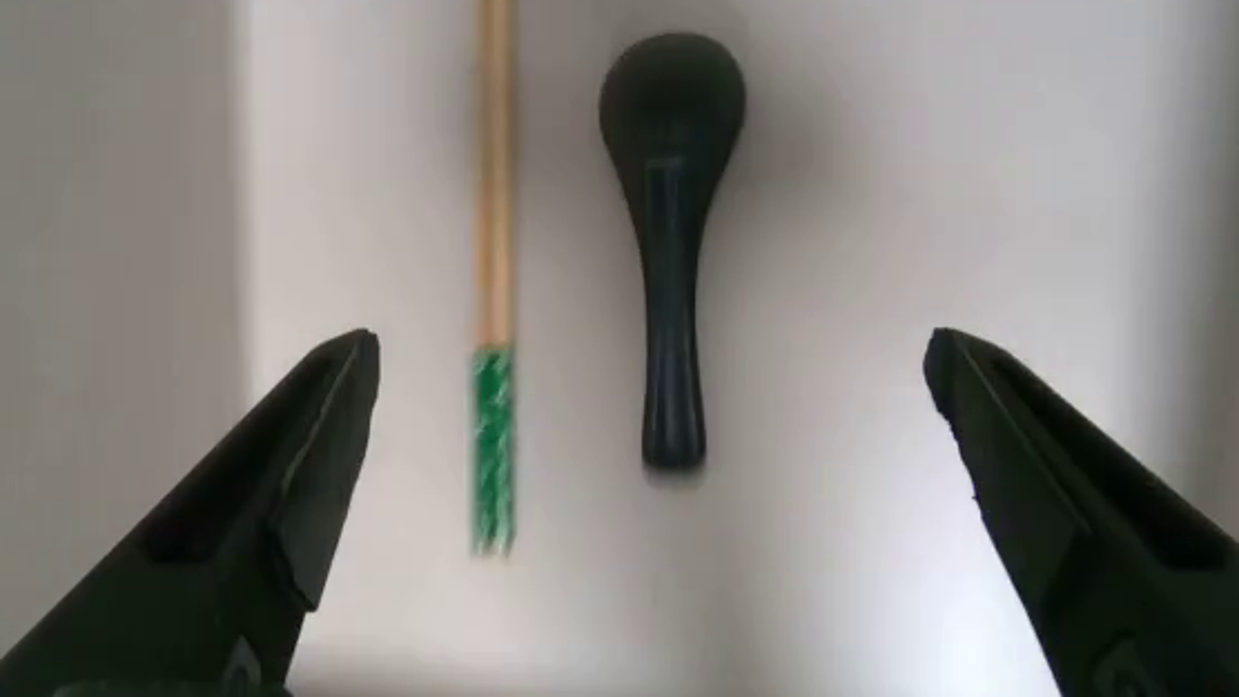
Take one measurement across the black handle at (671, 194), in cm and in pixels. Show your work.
Physical size ≈ 14.4 cm
Edge pixels: (671, 34), (671, 468)
Apparent size = 468 - 34 = 434 px
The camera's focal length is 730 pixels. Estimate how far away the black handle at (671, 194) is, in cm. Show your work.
Depth = focal length * physical size / apparent size = 730 * 14.4 / 434 = 24.2 cm
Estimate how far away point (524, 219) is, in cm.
26.2
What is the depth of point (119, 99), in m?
0.21
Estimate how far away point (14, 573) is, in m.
0.19
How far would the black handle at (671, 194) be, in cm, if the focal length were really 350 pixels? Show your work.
Depth = focal length * physical size / apparent size = 350 * 14.4 / 434 = 11.6 cm
